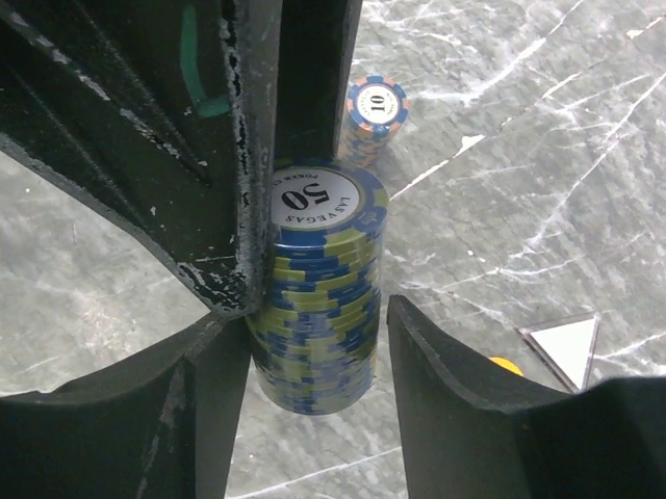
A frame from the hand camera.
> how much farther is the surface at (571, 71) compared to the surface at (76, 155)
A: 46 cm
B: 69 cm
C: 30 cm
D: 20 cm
C
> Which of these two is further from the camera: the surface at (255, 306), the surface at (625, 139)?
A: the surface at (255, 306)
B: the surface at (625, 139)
B
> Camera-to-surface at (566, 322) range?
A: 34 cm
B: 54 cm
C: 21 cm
A
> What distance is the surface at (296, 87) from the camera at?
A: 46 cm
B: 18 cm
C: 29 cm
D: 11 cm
D
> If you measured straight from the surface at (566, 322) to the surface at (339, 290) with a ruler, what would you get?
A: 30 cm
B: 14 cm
A
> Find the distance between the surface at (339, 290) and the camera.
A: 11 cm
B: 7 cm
A
